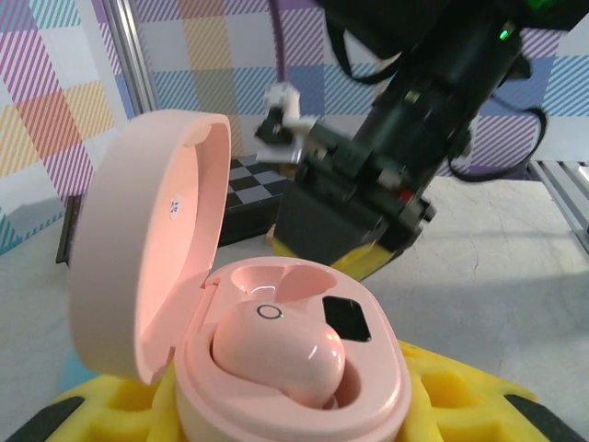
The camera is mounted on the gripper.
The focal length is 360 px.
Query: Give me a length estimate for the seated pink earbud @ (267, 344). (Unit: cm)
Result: 2.1 cm.
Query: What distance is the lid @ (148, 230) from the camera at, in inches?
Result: 1.7 in.
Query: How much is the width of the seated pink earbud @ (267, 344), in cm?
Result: 1.3 cm.
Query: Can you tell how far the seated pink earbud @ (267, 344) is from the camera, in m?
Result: 0.054 m.
